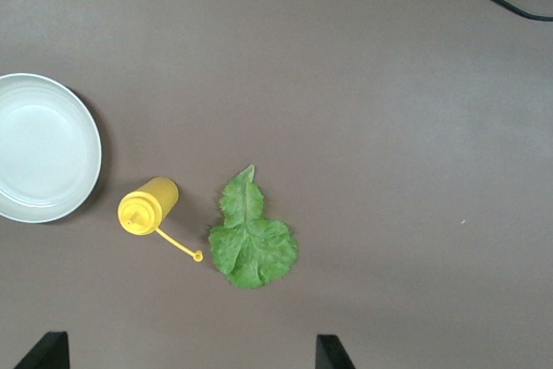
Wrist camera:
With x increasing to the right across the image, is the x-coordinate of the green lettuce leaf greater than that of the yellow squeeze bottle at (x=142, y=208)?
A: yes
B: no
A
Suppose the image were accidentally flipped top-to-bottom. On which side of centre would the yellow squeeze bottle at (x=142, y=208) then be, right or left?
A: left
B: right
A
